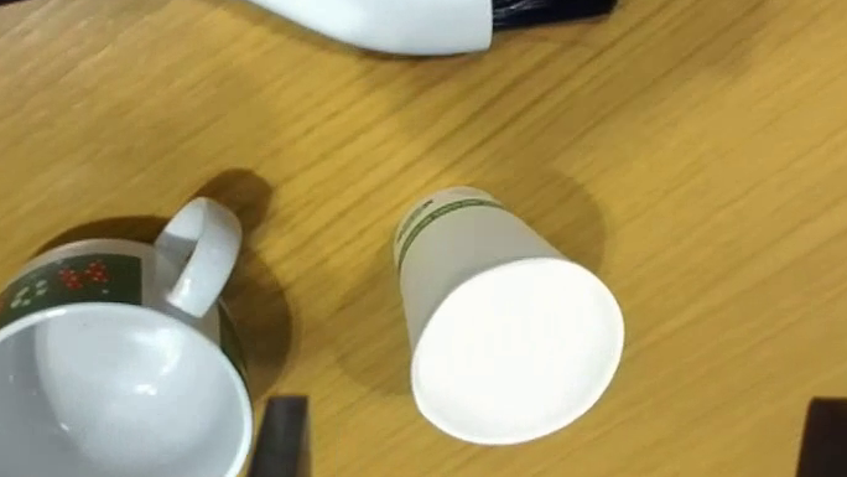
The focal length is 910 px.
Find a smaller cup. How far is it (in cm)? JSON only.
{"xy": [515, 315], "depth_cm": 35.9}
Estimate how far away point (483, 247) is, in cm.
36.9
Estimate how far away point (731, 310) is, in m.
0.52
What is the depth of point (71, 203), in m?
0.41
